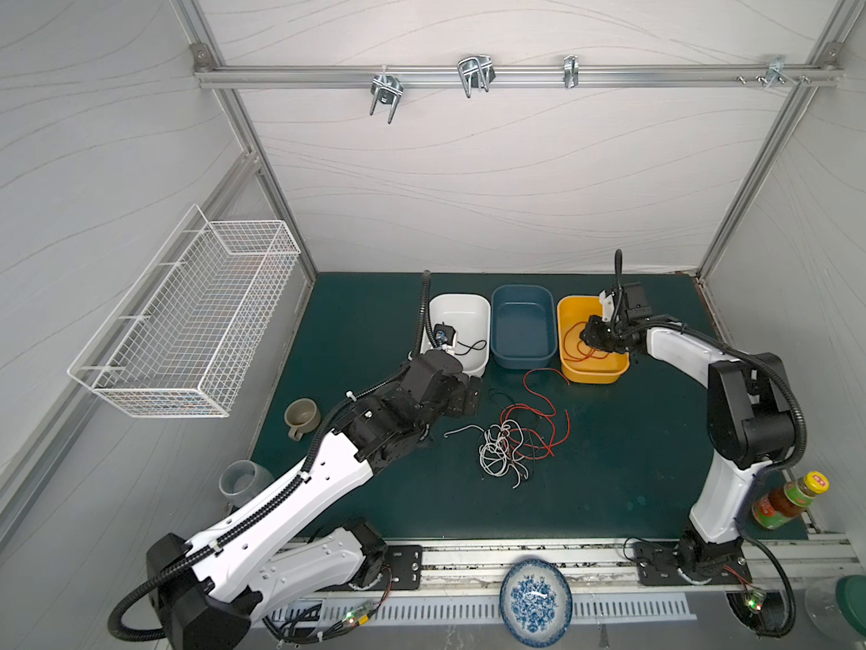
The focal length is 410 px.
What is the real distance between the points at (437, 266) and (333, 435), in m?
0.81
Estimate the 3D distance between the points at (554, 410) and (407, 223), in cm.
62.7
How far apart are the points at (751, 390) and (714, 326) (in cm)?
61.7
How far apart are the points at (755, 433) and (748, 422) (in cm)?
1.5
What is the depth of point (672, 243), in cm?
118.6
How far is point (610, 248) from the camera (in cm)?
118.5
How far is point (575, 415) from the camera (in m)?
0.95
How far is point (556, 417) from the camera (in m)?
0.95
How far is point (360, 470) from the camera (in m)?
0.47
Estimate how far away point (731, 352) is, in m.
0.56
